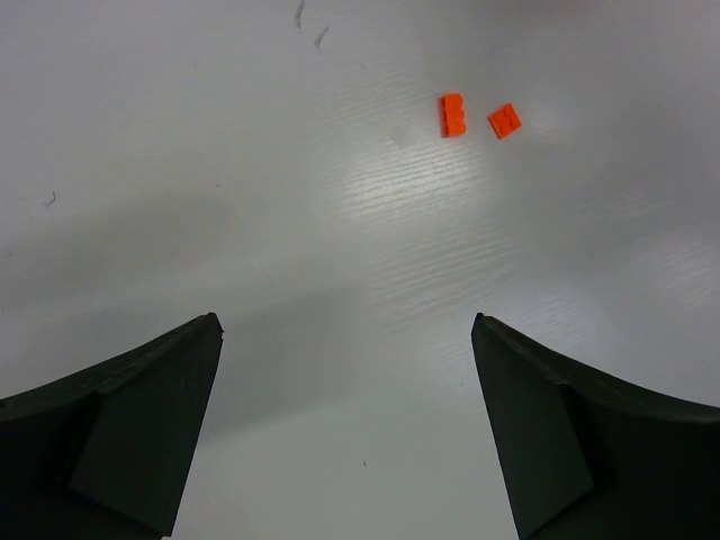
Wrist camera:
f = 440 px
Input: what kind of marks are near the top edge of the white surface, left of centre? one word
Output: Scuffs
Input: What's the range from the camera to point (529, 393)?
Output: 9.9 cm
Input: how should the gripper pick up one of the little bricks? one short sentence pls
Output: Close the jaws gently on two opposite sides of the brick, keeping clear of its neighbour.
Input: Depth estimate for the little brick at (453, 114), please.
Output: 26.0 cm
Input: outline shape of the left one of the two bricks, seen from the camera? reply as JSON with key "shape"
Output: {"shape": "rectangle"}
